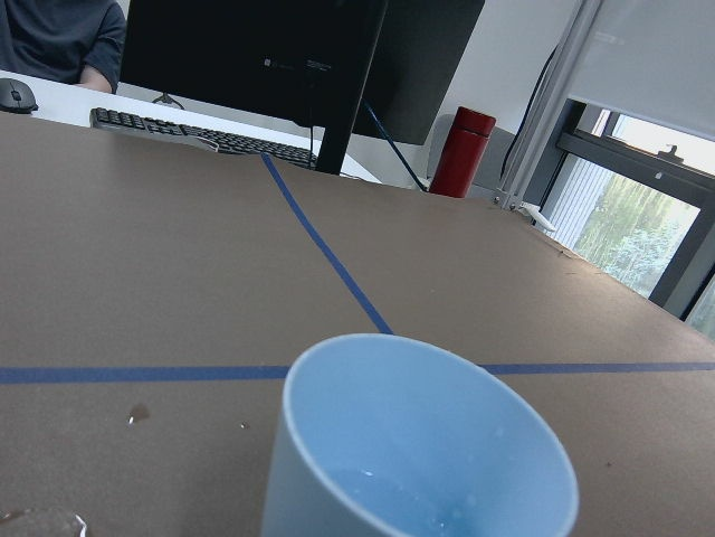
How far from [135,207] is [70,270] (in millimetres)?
115

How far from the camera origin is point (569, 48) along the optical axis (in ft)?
2.264

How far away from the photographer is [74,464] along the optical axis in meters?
0.189

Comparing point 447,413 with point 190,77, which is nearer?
point 447,413

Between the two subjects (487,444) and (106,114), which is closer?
(487,444)

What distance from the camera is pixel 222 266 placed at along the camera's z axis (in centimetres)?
35.9

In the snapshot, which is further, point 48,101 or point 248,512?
point 48,101

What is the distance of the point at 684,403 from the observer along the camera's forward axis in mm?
383

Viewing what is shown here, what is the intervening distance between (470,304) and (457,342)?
7.5 cm

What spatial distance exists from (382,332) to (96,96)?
3.269ft

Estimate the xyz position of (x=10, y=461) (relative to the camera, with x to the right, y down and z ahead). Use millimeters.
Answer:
(-124, 69, 182)

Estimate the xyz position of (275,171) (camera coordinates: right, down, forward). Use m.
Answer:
(-0.096, -0.111, 0.603)

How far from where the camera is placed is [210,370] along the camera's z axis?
0.846ft

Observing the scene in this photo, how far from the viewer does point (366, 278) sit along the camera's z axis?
416 mm

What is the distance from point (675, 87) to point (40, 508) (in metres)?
2.192

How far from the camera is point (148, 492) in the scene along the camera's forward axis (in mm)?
188

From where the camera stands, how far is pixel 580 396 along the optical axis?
34.6cm

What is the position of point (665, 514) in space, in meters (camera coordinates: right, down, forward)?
(0.158, 0.127, 0.264)

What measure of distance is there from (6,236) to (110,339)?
4.66 inches

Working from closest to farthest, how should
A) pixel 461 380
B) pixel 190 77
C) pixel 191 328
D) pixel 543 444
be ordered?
1. pixel 543 444
2. pixel 461 380
3. pixel 191 328
4. pixel 190 77

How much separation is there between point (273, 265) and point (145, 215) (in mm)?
109

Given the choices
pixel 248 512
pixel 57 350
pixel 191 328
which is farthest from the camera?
pixel 191 328

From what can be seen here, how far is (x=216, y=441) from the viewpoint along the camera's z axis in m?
0.219
